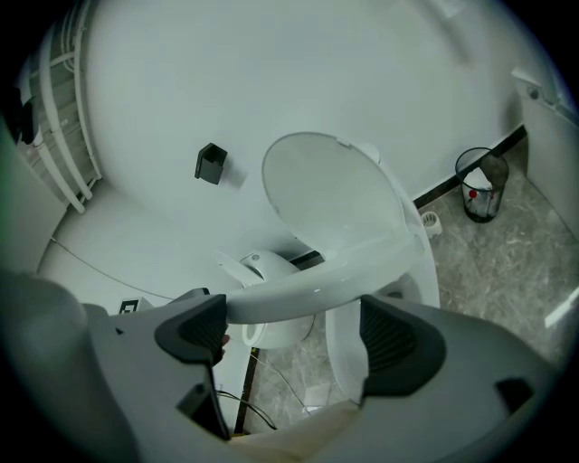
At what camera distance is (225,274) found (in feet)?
4.535

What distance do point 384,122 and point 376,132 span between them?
0.167 ft

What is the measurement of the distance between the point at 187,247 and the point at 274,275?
3.511 ft

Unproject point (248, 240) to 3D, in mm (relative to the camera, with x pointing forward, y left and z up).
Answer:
(1221, 373, -94)

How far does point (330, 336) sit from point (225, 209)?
94.3 centimetres

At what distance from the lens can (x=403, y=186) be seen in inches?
21.80

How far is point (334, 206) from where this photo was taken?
37.5 cm

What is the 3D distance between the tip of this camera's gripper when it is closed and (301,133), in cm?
32.0

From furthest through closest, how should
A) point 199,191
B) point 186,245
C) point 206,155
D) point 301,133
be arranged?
point 186,245 → point 199,191 → point 206,155 → point 301,133

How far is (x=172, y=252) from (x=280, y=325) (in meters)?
1.253

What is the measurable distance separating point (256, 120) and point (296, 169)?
0.340 metres

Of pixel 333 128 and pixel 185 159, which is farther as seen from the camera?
pixel 185 159

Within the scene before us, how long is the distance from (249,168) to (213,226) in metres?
0.731

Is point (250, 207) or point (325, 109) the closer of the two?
point (325, 109)

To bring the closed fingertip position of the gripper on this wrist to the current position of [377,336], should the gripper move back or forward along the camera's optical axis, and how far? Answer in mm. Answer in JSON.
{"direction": "back", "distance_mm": 39}

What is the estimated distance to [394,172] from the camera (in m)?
0.513

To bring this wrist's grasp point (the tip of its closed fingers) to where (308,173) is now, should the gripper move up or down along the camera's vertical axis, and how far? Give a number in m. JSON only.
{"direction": "up", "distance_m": 0.202}

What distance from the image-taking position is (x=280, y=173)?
36.1cm

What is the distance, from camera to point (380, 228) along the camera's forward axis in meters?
0.356

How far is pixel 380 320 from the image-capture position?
6.8 centimetres

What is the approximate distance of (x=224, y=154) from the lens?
581 mm

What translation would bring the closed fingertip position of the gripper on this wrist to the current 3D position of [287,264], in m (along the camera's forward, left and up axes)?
(0.837, 0.005, -0.185)

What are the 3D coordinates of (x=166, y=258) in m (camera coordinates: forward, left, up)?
(1.075, 1.213, -0.273)

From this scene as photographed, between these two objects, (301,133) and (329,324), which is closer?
(301,133)

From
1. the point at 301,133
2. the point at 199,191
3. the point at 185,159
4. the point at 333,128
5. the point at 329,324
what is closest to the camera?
the point at 301,133

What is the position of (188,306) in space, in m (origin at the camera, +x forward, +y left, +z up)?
(0.068, 0.063, -0.047)

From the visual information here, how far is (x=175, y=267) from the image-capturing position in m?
1.102
